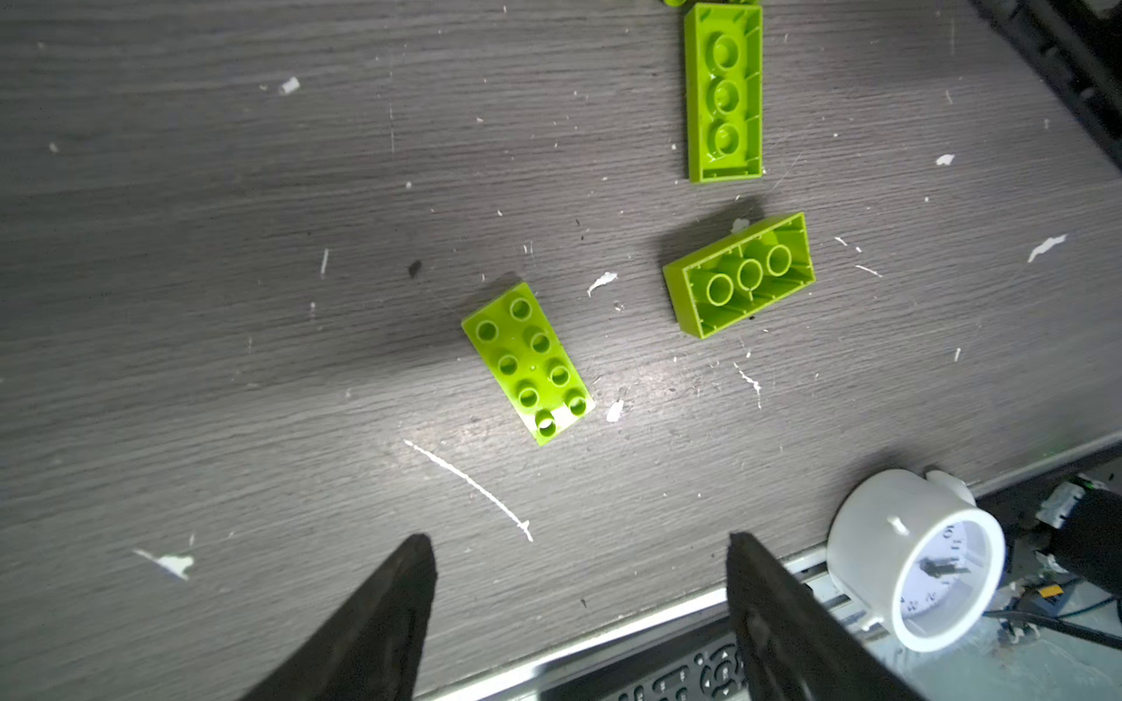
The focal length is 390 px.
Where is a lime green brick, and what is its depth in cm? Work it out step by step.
Location: (754, 269)
Edges: (726, 237), (760, 310)
Apparent size = sqrt((760 - 726)^2 + (310 - 237)^2) = 81 px
Physical size: about 3.6 cm
Depth = focal length * physical size / apparent size = 390 * 3.6 / 81 = 17.3 cm
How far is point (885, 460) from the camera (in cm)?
25.2
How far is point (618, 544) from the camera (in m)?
0.210
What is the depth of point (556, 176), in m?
0.167
